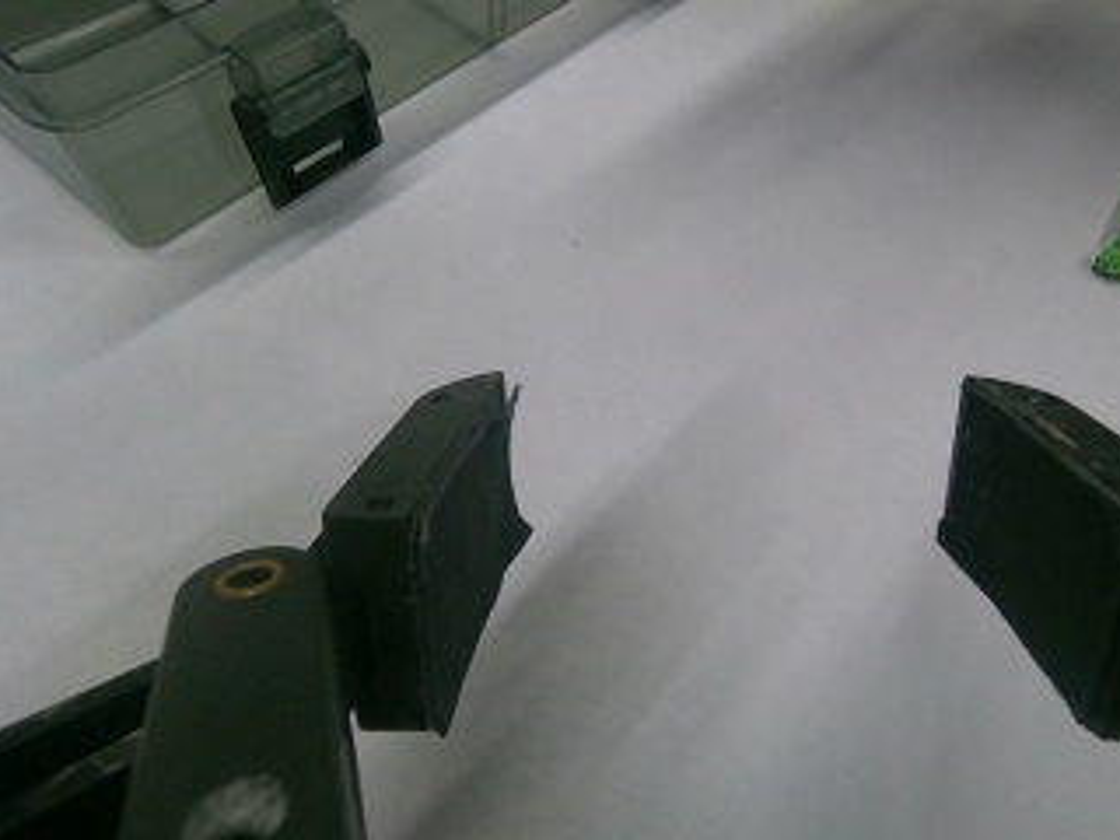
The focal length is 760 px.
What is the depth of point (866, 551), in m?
0.143
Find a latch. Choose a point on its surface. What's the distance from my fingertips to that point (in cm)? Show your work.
Where the fingertips would meet: pixel (719, 470), depth: about 11.4 cm
Latch: pixel (302, 106), depth: about 14.0 cm
Ahead = object depth - fingertip depth = 14.0 - 11.4 = 2.6 cm
Right of the fingertips: about -7.5 cm
Down from the fingertips: about -6.6 cm
Total distance = sqrt(ahead^2 + right^2 + down^2) = sqrt(2.6^2 + (-7.5)^2 + (-6.6)^2) = 10.3 cm
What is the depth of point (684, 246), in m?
0.172
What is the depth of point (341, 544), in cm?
6.7
